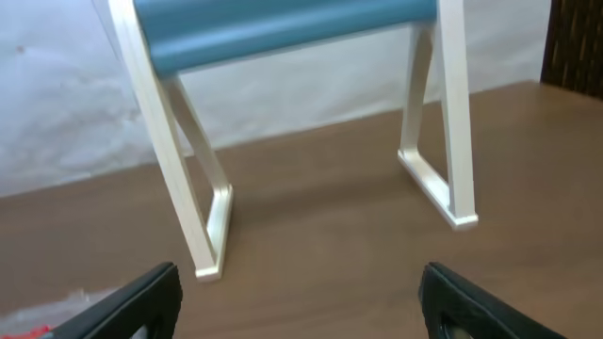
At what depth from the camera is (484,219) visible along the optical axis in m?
0.335

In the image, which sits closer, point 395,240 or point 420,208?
point 395,240

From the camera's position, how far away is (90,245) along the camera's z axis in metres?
0.429

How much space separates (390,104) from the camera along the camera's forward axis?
0.630 meters

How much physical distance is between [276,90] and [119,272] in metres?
0.395

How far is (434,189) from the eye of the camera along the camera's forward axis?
375 mm

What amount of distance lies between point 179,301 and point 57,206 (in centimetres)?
59.5

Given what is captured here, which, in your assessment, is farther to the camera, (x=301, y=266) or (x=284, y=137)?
(x=284, y=137)

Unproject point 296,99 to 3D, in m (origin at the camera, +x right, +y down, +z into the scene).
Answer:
(-0.007, -0.142, 0.604)

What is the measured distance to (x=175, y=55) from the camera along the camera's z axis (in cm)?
27.8

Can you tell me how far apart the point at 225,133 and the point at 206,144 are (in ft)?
0.741

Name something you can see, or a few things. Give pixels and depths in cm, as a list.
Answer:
- stand (283, 38): 27.8 cm

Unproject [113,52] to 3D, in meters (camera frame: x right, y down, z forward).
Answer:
(-0.322, -0.207, 0.529)

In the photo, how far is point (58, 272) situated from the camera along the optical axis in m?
0.393

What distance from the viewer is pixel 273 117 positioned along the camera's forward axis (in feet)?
2.018

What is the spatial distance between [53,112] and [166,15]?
17.52 inches

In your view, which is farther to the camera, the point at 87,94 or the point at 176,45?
the point at 87,94

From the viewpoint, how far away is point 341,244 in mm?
347
